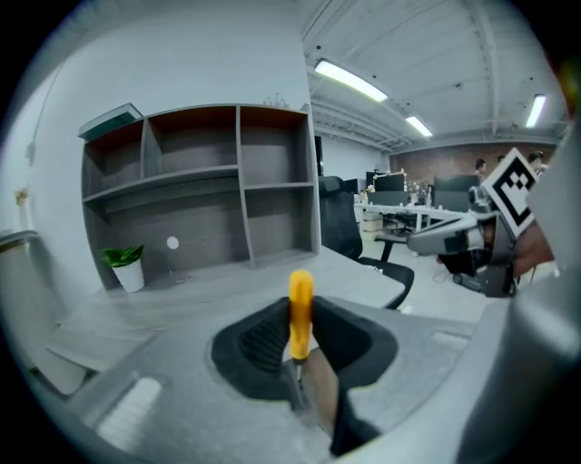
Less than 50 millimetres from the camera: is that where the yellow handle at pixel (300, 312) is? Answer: no
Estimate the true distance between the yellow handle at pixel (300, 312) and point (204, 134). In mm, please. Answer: about 628 millimetres
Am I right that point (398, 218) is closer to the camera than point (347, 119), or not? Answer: no
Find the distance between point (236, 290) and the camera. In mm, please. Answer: about 336 millimetres
